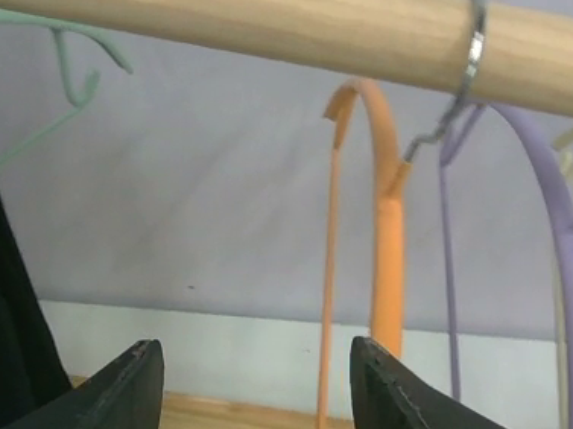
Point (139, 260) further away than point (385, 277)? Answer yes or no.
Yes.
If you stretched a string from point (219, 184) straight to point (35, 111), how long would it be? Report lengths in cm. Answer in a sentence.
They're about 19.0 centimetres apart.
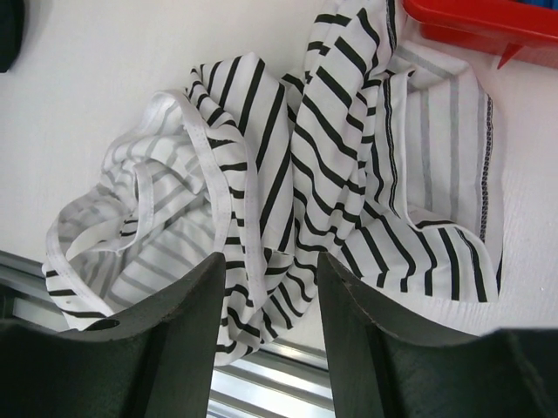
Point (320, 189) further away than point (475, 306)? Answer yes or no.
No.
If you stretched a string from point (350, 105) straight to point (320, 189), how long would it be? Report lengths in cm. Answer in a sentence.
They're about 5.3 centimetres apart.
